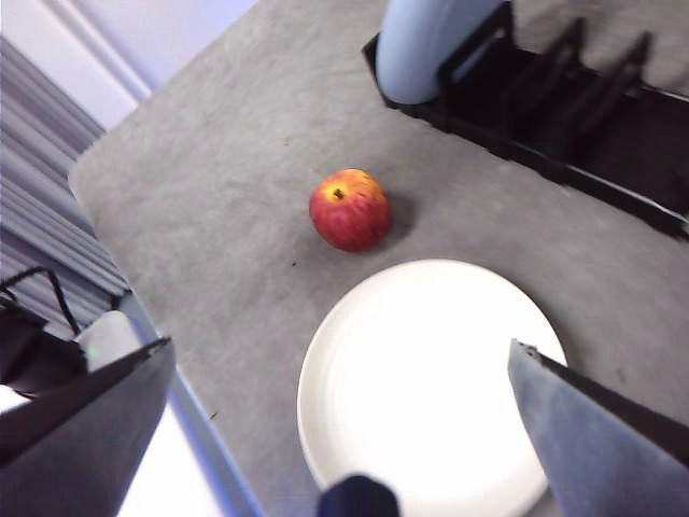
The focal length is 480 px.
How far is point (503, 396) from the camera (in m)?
0.35
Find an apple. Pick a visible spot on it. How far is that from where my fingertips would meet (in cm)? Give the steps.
Where the fingertips would meet: at (352, 350), depth ≈ 13.4 cm
Apple: at (351, 209), depth ≈ 42.3 cm
Forward = object depth - fingertip depth = 42.3 - 13.4 = 28.9 cm
Right of the fingertips ≈ -0.1 cm
Down from the fingertips ≈ -6.7 cm
Straight-line distance = √(forward² + right² + down²) = √(28.9² + (-0.1)² + (-6.7)²) = 29.7 cm
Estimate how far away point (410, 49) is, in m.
0.40
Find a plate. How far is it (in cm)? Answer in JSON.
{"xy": [431, 387], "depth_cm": 37.5}
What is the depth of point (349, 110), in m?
0.59
